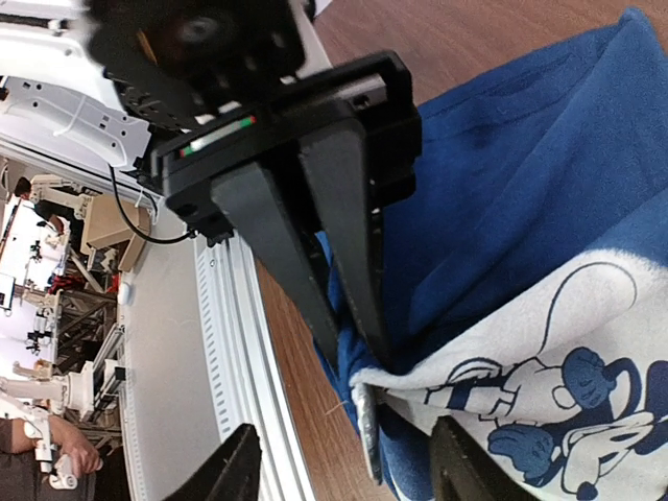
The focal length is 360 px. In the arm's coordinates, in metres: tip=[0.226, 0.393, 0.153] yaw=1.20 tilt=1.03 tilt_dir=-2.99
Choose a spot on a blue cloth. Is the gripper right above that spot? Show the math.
Blue cloth: at (546, 150)
Where the gripper would land: (381, 431)
Error right in the picture ≈ 0.070 m
Error up in the picture ≈ 0.138 m
Picture right, in the arm's axes = (cos(yaw), sin(yaw)) = (cos(1.20), sin(1.20)) = (0.362, 0.932)
Picture up, in the arm's axes = (-sin(yaw), cos(yaw)) = (-0.932, 0.362)
Move = error right · picture right + error up · picture up = 0.070 · (0.362, 0.932) + 0.138 · (-0.932, 0.362) = (-0.103, 0.115) m
Goal = tip + move = (0.226, 0.393) + (-0.103, 0.115) = (0.123, 0.508) m
Distance to move = √((-0.103)² + 0.115²) = 0.154 m
Lined up (within 0.02 m)? 0.154 ≥ 0.02, so no
